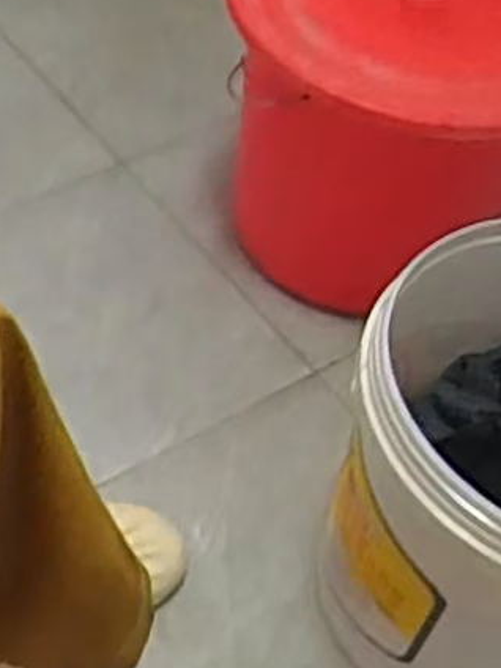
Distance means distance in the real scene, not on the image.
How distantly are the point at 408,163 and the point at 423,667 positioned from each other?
0.403 m

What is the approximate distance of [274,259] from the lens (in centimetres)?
111.6

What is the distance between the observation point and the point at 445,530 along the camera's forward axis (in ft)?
2.169

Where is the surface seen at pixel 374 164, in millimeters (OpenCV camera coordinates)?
(101, -139, 978)

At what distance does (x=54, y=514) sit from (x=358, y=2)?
2.253ft

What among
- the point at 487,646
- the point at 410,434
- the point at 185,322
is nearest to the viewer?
the point at 410,434

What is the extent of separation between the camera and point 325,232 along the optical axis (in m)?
1.065

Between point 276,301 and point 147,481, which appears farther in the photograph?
point 276,301

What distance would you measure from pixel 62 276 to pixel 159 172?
17.7 cm

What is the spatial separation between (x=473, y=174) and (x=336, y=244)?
15.7 centimetres

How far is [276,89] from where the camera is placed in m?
0.903

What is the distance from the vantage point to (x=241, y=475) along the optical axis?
967mm

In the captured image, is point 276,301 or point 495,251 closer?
point 495,251

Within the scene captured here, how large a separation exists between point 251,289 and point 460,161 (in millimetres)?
260

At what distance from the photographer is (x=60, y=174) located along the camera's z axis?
1252 millimetres

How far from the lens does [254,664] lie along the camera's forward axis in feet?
2.763

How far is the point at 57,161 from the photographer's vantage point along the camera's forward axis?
1.265 metres

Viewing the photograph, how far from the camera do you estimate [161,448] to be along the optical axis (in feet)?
3.189

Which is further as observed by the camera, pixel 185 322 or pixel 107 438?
pixel 185 322

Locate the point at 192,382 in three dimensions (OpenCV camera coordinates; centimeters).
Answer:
(-5.2, 4.3, 104.4)

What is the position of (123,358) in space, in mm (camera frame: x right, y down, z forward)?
(-116, 22, 1056)

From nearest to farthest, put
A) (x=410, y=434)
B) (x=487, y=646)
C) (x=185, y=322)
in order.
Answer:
(x=410, y=434), (x=487, y=646), (x=185, y=322)

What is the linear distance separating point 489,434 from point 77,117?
0.659 meters
